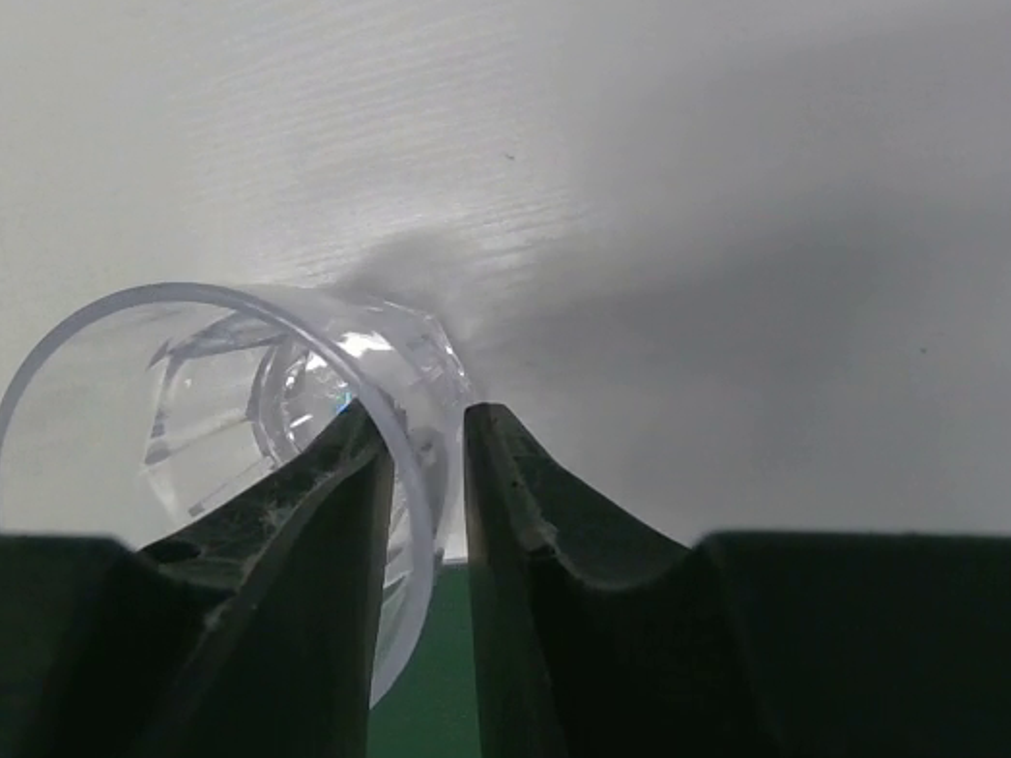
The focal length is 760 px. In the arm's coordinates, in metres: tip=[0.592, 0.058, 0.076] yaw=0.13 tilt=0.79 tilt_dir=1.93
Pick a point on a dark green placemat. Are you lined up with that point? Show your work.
Dark green placemat: pixel (426, 728)
Going straight down, the gripper lands at: (479, 363)
Gap right in the picture: about -0.015 m
Gap up in the picture: about -0.110 m
Picture right, in the arm's axes = (cos(yaw), sin(yaw)) = (cos(0.13), sin(0.13)) = (0.992, 0.130)
Picture up, in the arm's axes = (-sin(yaw), cos(yaw)) = (-0.130, 0.992)
Move = gap right * picture right + gap up * picture up = -0.015 * (0.992, 0.130) + (-0.110) * (-0.130, 0.992) = (-0.001, -0.111) m
Target = tip + move = (0.592, 0.058) + (-0.001, -0.111) = (0.591, -0.053) m
Distance to move = sqrt((-0.001)^2 + (-0.111)^2) = 0.111 m
Lined up (within 0.02 m)? 0.111 >= 0.02, so no
